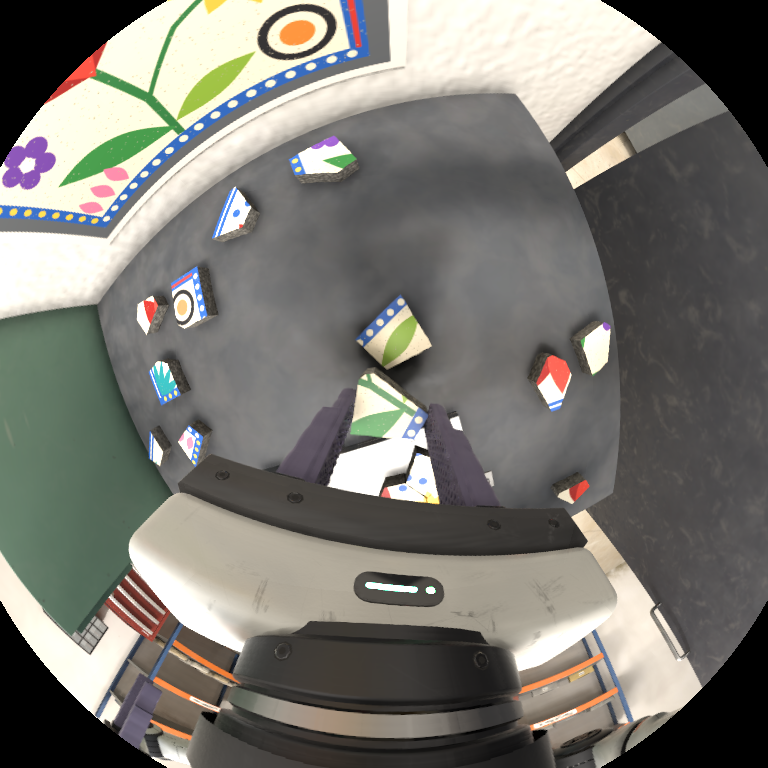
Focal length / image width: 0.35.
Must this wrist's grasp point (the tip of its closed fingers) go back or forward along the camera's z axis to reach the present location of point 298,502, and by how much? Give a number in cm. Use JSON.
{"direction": "back", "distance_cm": 14.2}

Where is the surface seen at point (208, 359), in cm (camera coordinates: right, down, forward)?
(-20.4, -2.8, 26.1)

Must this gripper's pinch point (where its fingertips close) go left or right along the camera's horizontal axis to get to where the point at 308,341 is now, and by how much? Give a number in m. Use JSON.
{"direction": "left", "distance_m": 0.080}

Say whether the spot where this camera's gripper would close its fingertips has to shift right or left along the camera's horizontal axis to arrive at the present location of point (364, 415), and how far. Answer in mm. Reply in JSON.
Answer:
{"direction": "left", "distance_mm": 21}

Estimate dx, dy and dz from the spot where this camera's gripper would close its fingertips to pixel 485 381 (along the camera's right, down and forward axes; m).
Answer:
(0.097, -0.023, 0.048)

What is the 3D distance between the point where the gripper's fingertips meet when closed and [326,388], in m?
0.087

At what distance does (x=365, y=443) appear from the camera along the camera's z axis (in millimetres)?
270

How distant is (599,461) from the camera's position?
27.8 cm

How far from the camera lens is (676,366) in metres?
0.279

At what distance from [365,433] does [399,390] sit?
4.3 centimetres

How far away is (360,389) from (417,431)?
0.182 ft

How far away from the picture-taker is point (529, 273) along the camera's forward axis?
22.4cm

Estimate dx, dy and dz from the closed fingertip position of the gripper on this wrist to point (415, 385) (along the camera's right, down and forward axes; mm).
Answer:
(25, -19, 52)

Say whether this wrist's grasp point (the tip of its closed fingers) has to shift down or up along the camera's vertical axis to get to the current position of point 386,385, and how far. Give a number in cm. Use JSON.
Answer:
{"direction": "up", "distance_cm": 1.9}

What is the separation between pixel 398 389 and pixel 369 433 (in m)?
0.042

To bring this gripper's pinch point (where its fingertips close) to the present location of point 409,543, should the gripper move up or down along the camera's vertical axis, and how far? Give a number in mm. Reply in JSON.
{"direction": "down", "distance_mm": 19}

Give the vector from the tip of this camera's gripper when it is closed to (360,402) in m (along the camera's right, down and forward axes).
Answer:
(-0.023, -0.007, -0.007)

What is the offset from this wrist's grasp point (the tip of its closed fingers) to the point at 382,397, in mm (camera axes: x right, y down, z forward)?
(-7, -11, -9)

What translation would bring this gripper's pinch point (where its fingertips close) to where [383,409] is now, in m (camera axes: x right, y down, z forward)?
(-0.006, -0.001, -0.006)

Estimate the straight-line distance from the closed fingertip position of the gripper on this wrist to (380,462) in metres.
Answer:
0.096
